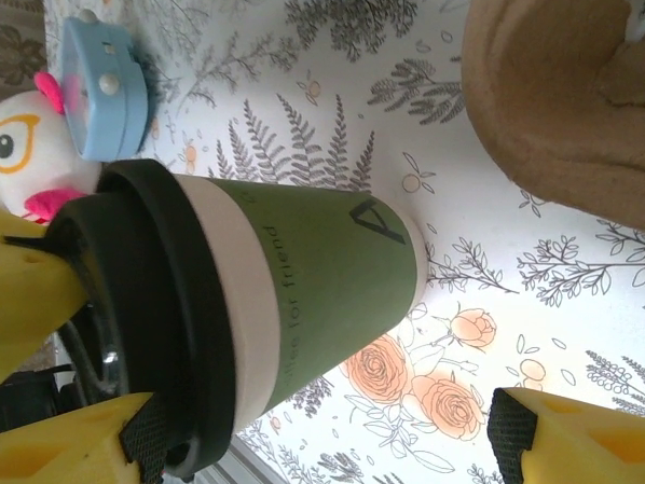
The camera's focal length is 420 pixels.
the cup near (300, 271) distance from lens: 114 mm
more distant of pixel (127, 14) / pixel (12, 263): Pixel (127, 14)
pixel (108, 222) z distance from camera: 96 mm
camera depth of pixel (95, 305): 112 mm
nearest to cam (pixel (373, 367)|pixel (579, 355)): Pixel (579, 355)
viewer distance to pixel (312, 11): 208 mm
